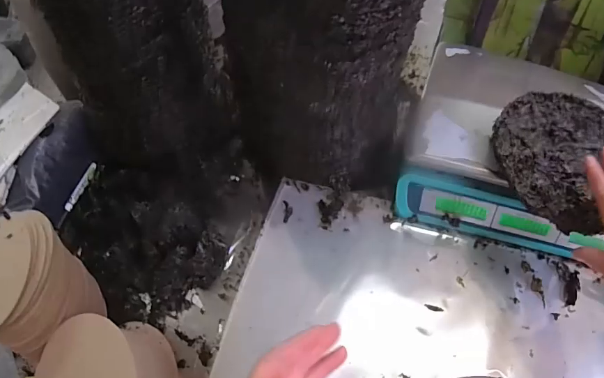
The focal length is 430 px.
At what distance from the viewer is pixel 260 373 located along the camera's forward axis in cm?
27.8

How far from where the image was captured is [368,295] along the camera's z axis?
1.564ft

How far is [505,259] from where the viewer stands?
46.9 cm

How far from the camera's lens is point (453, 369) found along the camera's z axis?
1.306ft

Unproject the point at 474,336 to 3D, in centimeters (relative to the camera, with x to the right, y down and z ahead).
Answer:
(18.8, 16.3, 42.8)

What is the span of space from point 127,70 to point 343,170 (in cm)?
30.7

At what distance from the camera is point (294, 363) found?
0.293 metres

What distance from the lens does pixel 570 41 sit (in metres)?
0.548

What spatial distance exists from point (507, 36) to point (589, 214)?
37.2 centimetres

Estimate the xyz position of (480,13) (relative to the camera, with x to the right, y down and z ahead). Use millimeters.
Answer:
(259, -288, 596)

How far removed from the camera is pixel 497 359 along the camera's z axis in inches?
15.80

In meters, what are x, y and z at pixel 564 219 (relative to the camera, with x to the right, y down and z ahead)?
(0.258, 0.024, 0.366)

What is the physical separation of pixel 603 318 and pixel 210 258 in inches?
19.64

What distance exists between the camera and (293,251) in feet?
1.700

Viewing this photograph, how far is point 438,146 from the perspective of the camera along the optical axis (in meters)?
0.461
